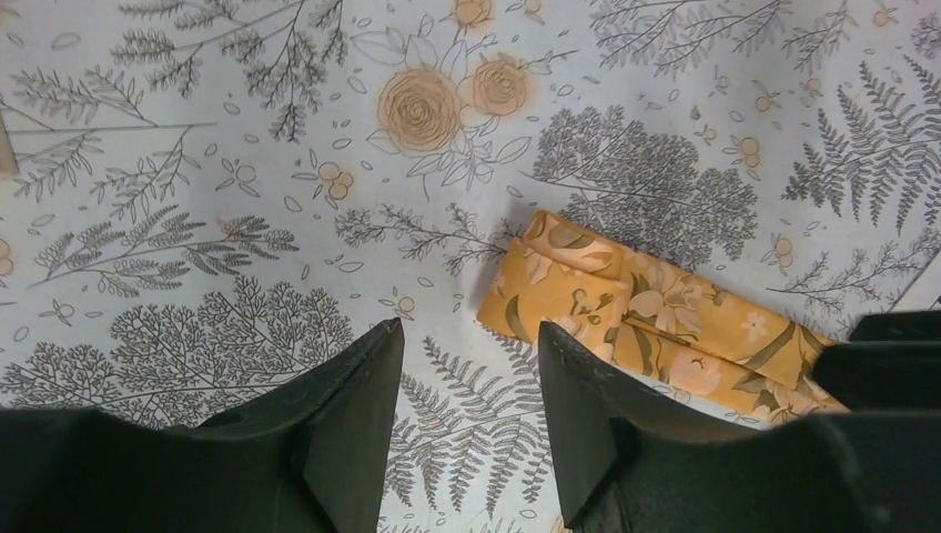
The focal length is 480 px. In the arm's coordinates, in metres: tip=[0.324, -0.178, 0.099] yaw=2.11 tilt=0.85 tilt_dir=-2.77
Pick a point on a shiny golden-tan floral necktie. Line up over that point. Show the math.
Shiny golden-tan floral necktie: at (648, 315)
Going straight down, the gripper lands at: (434, 302)
Gap right in the picture ≈ 0.110 m
Gap up in the picture ≈ -0.007 m
Picture right, in the arm's axes = (cos(yaw), sin(yaw)) = (cos(2.11), sin(2.11)) = (-0.513, 0.858)
Picture up, in the arm's axes = (-sin(yaw), cos(yaw)) = (-0.858, -0.513)
Move = gap right × picture right + gap up × picture up = 0.110 × (-0.513, 0.858) + (-0.007) × (-0.858, -0.513) = (-0.050, 0.098) m
New position = tip + move = (0.324, -0.178) + (-0.050, 0.098) = (0.274, -0.080) m
Length of the move = √((-0.050)² + 0.098²) = 0.110 m
Lined up before the move (within 0.02 m)? 0.110 ≥ 0.02, so no
